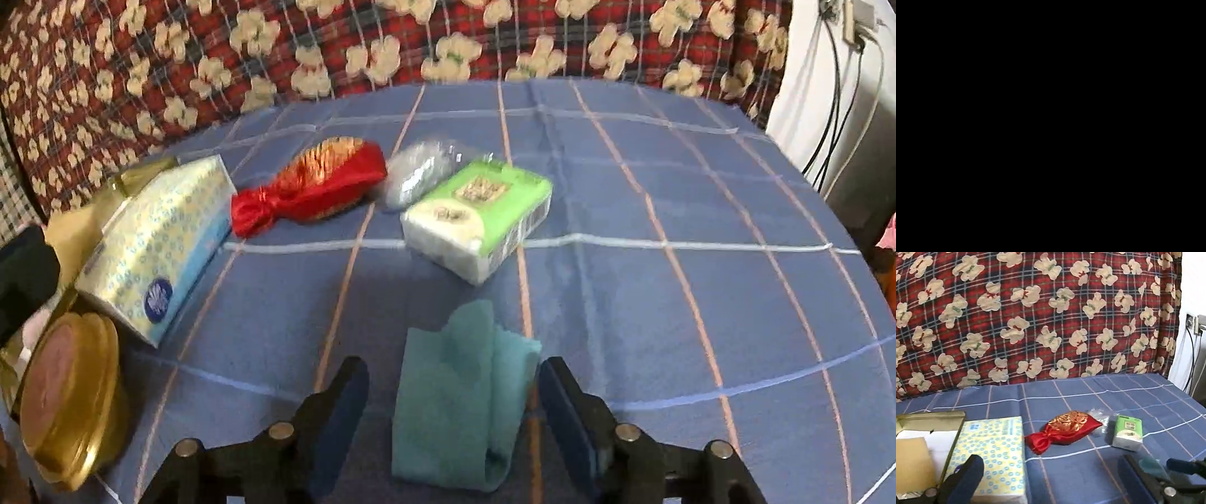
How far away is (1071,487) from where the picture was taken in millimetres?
183

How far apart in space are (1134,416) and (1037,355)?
0.303 meters

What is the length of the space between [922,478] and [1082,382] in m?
0.452

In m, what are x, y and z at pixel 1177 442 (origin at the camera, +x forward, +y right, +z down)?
(0.250, 0.253, 0.115)

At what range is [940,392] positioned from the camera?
427mm

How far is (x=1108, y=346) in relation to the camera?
0.523 metres

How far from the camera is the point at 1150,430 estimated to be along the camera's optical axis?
288 millimetres

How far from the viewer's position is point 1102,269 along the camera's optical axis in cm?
42.1

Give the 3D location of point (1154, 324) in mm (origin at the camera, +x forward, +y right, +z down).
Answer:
(525, 379, -217)

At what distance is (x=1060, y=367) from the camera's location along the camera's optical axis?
0.516 m

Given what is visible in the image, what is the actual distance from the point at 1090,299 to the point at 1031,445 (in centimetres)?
42.3

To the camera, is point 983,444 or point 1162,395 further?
point 1162,395

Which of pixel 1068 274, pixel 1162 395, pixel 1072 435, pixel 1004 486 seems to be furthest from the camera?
pixel 1162 395

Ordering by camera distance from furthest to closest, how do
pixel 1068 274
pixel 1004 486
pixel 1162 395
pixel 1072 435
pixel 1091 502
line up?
pixel 1162 395 > pixel 1068 274 > pixel 1072 435 > pixel 1091 502 > pixel 1004 486

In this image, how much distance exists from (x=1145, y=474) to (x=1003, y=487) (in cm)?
12.7

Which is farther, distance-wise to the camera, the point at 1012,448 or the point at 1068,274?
the point at 1068,274

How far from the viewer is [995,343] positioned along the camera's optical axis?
1.384ft

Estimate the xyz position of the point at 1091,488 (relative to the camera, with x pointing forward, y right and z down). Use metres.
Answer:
(0.180, 0.054, 0.139)

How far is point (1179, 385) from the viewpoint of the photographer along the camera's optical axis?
27.32 inches

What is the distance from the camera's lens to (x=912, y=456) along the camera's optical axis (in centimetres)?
12.9

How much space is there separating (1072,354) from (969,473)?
462 millimetres

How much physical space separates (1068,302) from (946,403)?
1.379 ft

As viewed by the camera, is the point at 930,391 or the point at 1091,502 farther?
the point at 930,391
